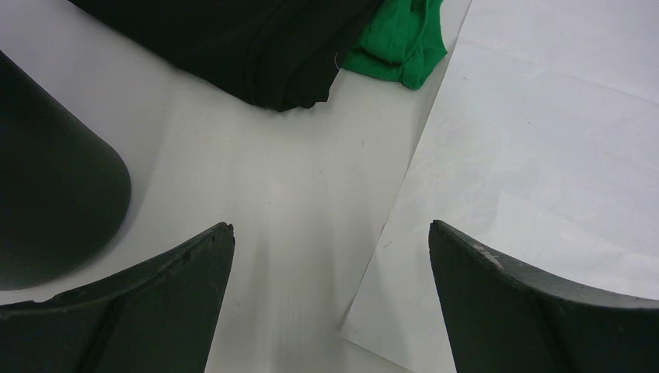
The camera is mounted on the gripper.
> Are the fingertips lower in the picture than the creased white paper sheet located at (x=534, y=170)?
Yes.
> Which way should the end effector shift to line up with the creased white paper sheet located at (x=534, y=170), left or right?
Right.
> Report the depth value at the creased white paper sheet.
About 0.23 m.
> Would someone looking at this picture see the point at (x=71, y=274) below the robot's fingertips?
Yes.
